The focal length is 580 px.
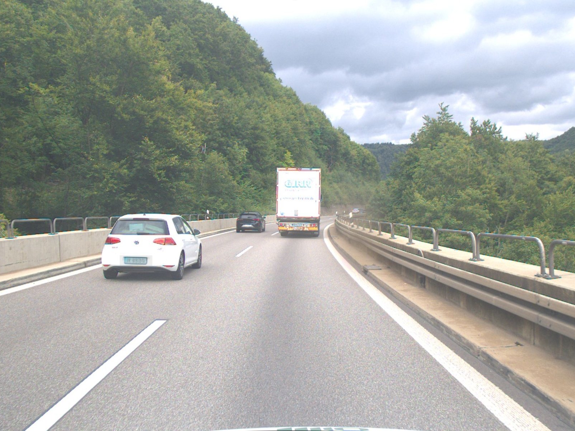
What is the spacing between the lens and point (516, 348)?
6.16 m

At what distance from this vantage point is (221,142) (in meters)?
60.7

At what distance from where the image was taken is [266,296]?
10613 millimetres

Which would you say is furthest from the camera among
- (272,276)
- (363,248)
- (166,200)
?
(166,200)

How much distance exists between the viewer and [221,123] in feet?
205

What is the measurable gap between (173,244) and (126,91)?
30956 millimetres

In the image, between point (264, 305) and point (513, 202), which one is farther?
point (513, 202)

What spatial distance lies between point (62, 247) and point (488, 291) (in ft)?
39.3

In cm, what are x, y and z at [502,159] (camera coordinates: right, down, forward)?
(2800, -696, 7534)

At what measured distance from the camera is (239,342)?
269 inches

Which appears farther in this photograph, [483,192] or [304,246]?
[483,192]

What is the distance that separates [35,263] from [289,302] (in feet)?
24.3

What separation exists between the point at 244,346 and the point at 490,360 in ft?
8.79

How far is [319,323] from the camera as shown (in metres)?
8.02

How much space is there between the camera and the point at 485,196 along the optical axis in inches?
2387

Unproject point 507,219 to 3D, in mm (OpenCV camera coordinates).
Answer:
(27176, 458, 71319)

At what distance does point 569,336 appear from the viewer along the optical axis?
5.66 m

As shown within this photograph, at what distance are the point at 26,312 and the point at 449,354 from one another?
239 inches

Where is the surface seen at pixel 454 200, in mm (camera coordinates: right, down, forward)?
(15424, -1327, 53566)

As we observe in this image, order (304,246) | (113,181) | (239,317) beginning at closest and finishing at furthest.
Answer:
(239,317)
(304,246)
(113,181)

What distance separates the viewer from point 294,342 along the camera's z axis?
682 centimetres

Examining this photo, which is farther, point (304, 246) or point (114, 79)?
point (114, 79)

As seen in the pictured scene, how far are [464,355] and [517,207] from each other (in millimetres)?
63682
